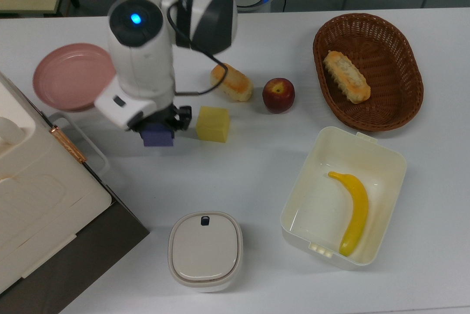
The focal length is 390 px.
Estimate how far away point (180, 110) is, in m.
0.740
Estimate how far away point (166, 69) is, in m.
0.566
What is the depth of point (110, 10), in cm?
49.9
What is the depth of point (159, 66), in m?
0.543
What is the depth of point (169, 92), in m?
0.626
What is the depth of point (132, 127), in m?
0.768
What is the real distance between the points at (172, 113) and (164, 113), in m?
0.043
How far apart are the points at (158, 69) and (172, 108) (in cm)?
15.8
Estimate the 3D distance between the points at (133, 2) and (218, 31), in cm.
12.6
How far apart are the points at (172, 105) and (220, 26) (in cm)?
18.7
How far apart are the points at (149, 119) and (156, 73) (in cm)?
14.7
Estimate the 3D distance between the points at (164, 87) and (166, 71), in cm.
4.0
